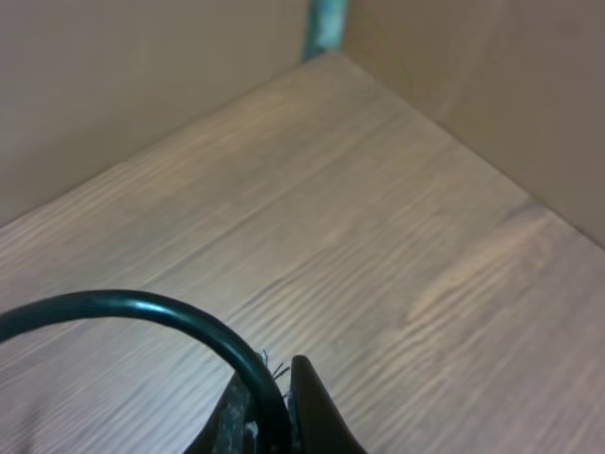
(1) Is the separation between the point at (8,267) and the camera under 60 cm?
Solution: Yes.
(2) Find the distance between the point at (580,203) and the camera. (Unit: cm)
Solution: 50.5 cm.
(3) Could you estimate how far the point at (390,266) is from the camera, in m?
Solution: 0.472 m.
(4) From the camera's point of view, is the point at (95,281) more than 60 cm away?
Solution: No.
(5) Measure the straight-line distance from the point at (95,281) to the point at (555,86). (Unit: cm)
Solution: 54.9 cm.
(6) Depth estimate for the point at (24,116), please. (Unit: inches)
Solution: 15.6 in.
